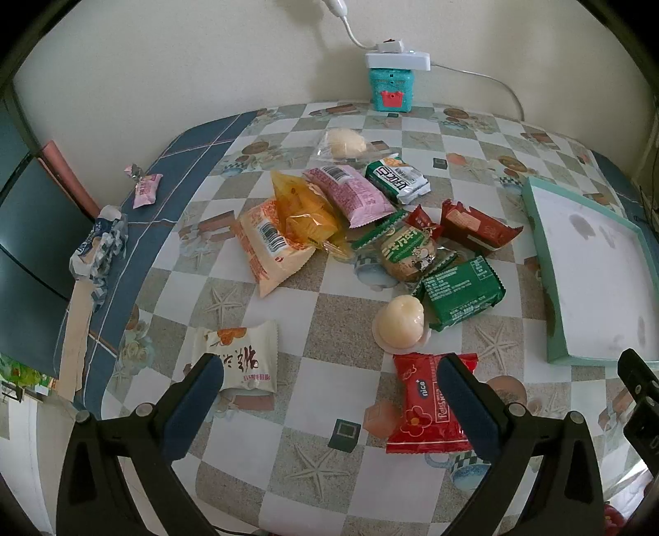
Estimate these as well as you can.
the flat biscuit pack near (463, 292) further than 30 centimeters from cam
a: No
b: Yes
a
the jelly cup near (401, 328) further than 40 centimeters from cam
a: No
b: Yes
a
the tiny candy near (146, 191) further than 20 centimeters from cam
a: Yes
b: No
a
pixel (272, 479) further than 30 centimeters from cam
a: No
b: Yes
a
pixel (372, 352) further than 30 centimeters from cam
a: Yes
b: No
b
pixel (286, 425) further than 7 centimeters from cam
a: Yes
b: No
a
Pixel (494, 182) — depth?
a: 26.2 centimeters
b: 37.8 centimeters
a
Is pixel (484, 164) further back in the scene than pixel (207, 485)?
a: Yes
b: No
a
